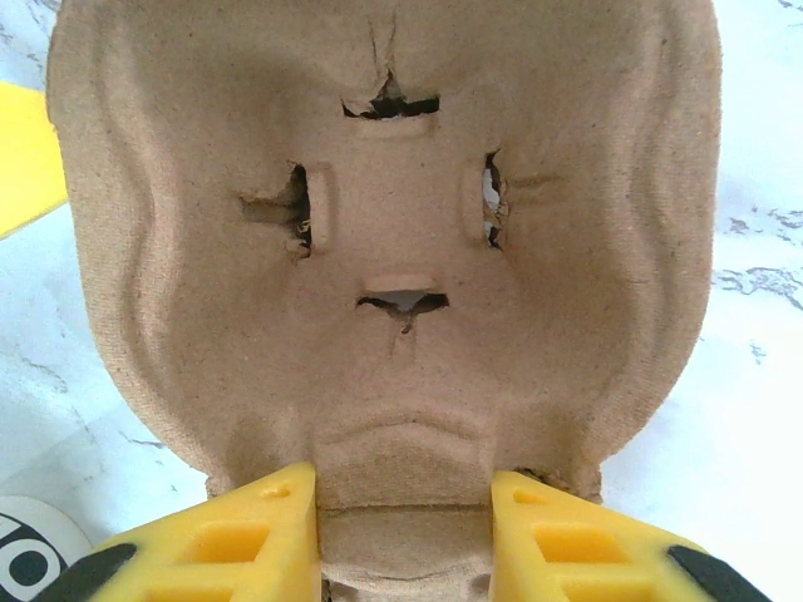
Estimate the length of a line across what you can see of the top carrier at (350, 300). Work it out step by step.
True span ≈ 10.2 cm
Edges: (85, 300), (707, 300)
Span in the image = 707 - 85 = 622 px
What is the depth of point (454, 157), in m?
0.119
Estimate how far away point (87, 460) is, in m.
0.167
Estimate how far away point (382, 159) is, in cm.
11.9
